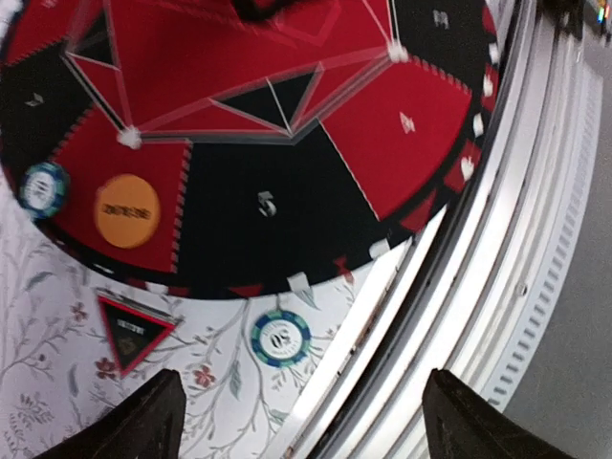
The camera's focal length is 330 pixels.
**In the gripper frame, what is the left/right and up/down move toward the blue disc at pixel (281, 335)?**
left: 15mm / down: 66mm

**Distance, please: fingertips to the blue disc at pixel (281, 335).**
114mm

